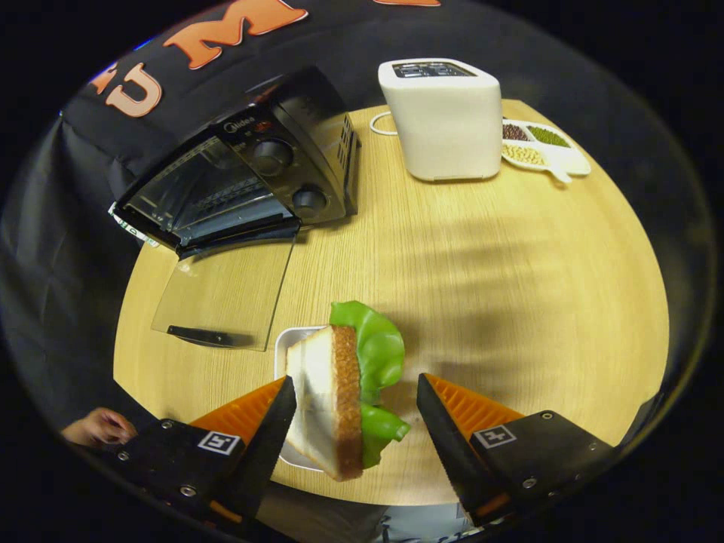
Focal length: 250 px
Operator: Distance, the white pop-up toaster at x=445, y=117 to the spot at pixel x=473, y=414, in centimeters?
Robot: 26.7
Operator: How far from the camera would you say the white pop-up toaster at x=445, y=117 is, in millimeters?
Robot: 186
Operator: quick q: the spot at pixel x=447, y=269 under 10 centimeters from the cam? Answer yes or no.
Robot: No
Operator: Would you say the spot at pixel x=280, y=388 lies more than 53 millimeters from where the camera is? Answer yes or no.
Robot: Yes
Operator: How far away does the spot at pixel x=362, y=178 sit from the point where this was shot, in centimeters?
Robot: 32.4
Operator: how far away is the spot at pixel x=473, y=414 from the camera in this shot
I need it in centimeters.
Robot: 8.5
